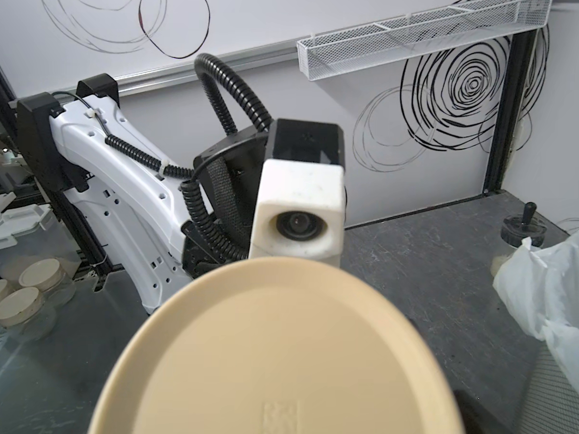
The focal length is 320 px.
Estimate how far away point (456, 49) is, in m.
0.684
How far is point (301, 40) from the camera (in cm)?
59.8
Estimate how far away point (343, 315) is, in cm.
8.2
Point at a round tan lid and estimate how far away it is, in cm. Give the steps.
Pixel: (275, 401)
Edge pixels: (105, 385), (447, 385)
Span in the image = 447 - 105 = 342 px
True span ≈ 7.4 cm
Distance = focal length * true span / span in the image = 320 * 7.4 / 342 = 6.9 cm
